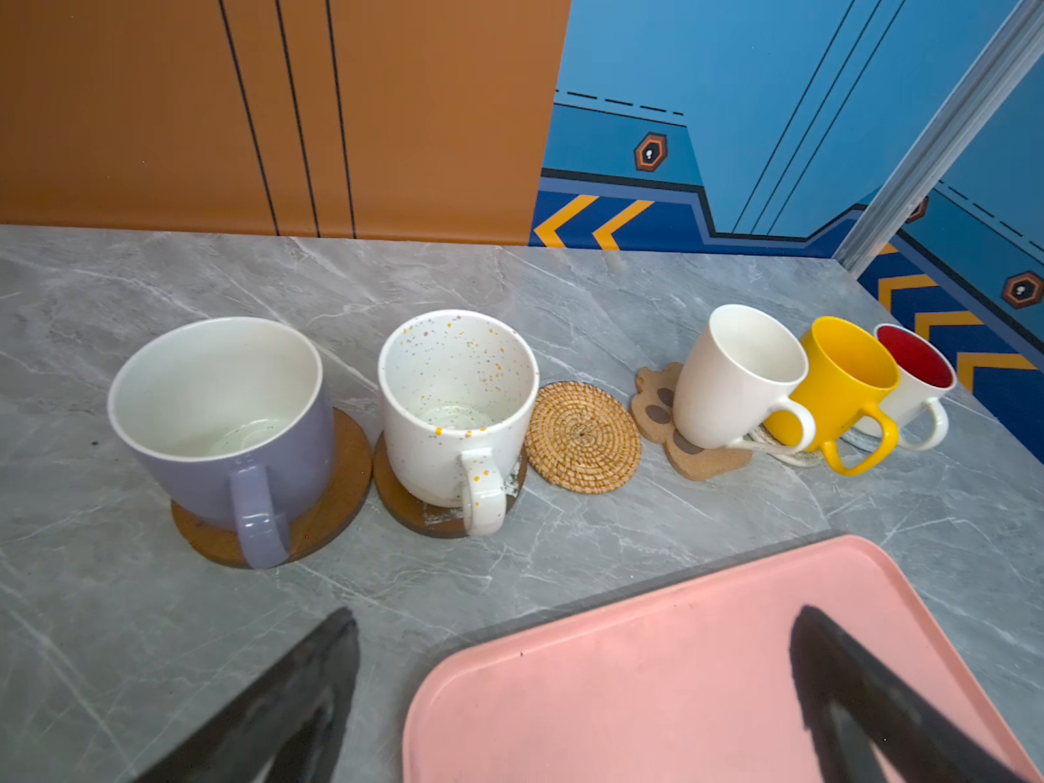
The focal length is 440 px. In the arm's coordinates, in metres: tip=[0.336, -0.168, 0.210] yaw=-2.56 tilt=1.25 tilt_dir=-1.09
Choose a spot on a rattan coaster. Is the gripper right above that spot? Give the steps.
Rattan coaster: pixel (581, 436)
Spot straight below the gripper: (473, 756)
Offset right in the image ≈ 0.061 m
Offset up in the image ≈ 0.200 m
Image right, in the arm's axes = (cos(yaw), sin(yaw)) = (cos(-2.56), sin(-2.56)) = (-0.836, -0.549)
Image up, in the arm's axes = (-sin(yaw), cos(yaw)) = (0.549, -0.836)
Move = offset right · image right + offset up · image up = 0.061 · (-0.836, -0.549) + 0.200 · (0.549, -0.836) = (0.059, -0.201) m
Target = tip + move = (0.336, -0.168) + (0.059, -0.201) = (0.395, -0.369) m
Length of the move = √(0.059² + (-0.201)²) = 0.209 m
Lined up (within 0.02 m)? 0.209 ≥ 0.02, so no
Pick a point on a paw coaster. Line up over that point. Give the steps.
Paw coaster: pixel (695, 458)
Spot straight below the gripper: (473, 756)
Offset right in the image ≈ 0.164 m
Offset up in the image ≈ 0.195 m
Image right, in the arm's axes = (cos(yaw), sin(yaw)) = (cos(-2.56), sin(-2.56)) = (-0.836, -0.549)
Image up, in the arm's axes = (-sin(yaw), cos(yaw)) = (0.549, -0.836)
Move = offset right · image right + offset up · image up = 0.164 · (-0.836, -0.549) + 0.195 · (0.549, -0.836) = (-0.030, -0.253) m
Target = tip + move = (0.336, -0.168) + (-0.030, -0.253) = (0.306, -0.421) m
Length of the move = √((-0.030)² + (-0.253)²) = 0.255 m
Lined up to begin with (within 0.02 m)? 0.255 ≥ 0.02, so no
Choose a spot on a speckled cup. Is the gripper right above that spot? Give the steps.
Speckled cup: pixel (458, 399)
Spot straight below the gripper: (473, 756)
Offset right in the image ≈ -0.043 m
Offset up in the image ≈ 0.195 m
Image right, in the arm's axes = (cos(yaw), sin(yaw)) = (cos(-2.56), sin(-2.56)) = (-0.836, -0.549)
Image up, in the arm's axes = (-sin(yaw), cos(yaw)) = (0.549, -0.836)
Move = offset right · image right + offset up · image up = -0.043 · (-0.836, -0.549) + 0.195 · (0.549, -0.836) = (0.143, -0.139) m
Target = tip + move = (0.336, -0.168) + (0.143, -0.139) = (0.479, -0.307) m
Length of the move = √(0.143² + (-0.139)²) = 0.199 m
Lined up (within 0.02 m)? 0.199 ≥ 0.02, so no
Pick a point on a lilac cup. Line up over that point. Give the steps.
Lilac cup: pixel (223, 419)
Spot straight below the gripper: (473, 756)
Offset right in the image ≈ -0.177 m
Offset up in the image ≈ 0.148 m
Image right, in the arm's axes = (cos(yaw), sin(yaw)) = (cos(-2.56), sin(-2.56)) = (-0.836, -0.549)
Image up, in the arm's axes = (-sin(yaw), cos(yaw)) = (0.549, -0.836)
Move = offset right · image right + offset up · image up = -0.177 · (-0.836, -0.549) + 0.148 · (0.549, -0.836) = (0.229, -0.027) m
Target = tip + move = (0.336, -0.168) + (0.229, -0.027) = (0.565, -0.195) m
Length of the move = √(0.229² + (-0.027)²) = 0.231 m
Lined up to begin with (within 0.02 m)? 0.231 ≥ 0.02, so no
